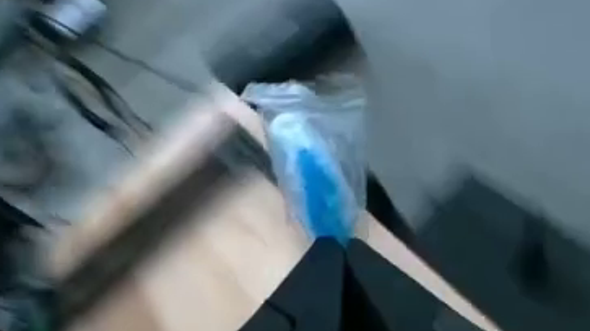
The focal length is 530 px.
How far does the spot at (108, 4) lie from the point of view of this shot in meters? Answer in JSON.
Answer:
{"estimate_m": 3.45}
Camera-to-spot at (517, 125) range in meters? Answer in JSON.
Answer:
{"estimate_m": 1.51}
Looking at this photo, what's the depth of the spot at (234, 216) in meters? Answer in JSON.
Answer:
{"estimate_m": 0.59}
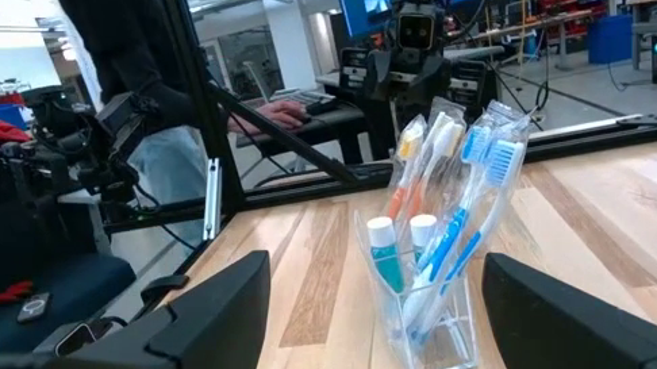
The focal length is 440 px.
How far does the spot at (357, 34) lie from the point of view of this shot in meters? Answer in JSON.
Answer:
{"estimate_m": 1.56}
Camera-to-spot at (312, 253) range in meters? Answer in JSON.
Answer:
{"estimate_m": 0.58}
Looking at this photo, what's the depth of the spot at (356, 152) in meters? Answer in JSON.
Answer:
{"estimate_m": 1.24}
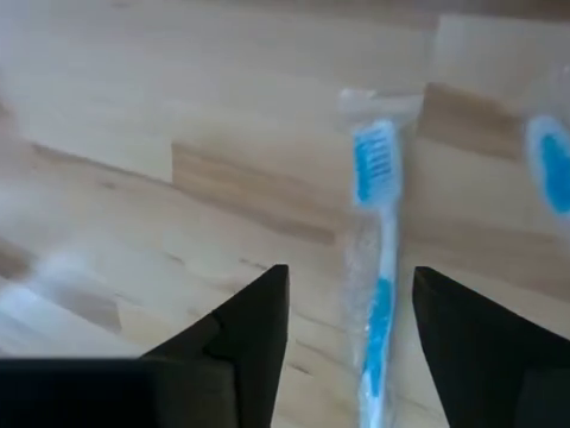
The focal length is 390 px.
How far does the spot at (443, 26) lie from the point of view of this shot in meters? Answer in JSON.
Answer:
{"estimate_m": 0.12}
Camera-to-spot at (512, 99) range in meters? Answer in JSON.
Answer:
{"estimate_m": 0.12}
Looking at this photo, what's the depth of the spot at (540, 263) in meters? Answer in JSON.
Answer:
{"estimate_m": 0.13}
